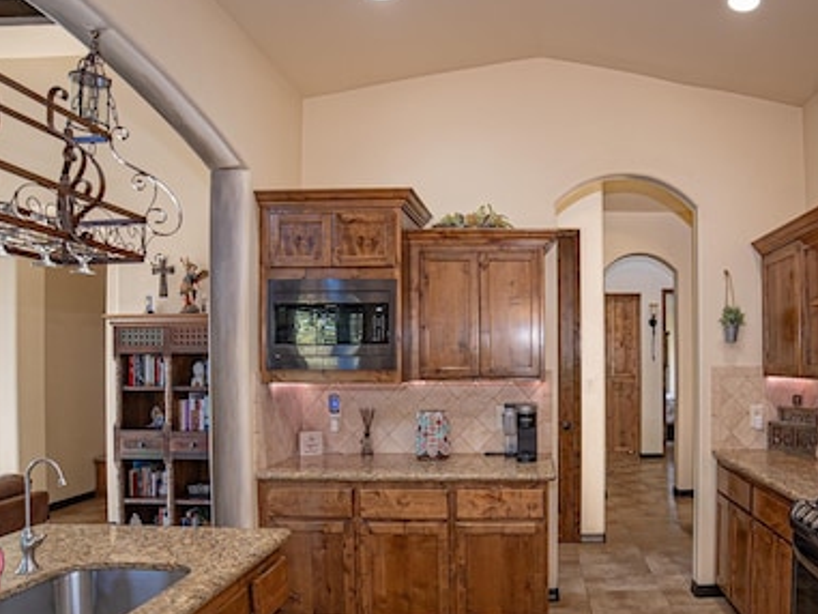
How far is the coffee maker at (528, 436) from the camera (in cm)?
402.7
